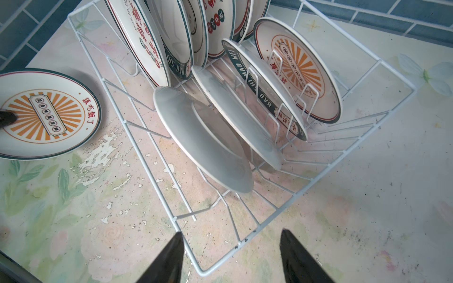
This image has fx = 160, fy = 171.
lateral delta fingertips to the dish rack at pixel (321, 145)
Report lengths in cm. 17.8 to the right
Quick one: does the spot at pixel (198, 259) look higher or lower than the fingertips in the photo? lower
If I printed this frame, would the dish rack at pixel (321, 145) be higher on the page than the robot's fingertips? yes
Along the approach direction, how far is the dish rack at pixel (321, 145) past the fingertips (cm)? 21.2
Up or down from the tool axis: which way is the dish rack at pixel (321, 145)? down
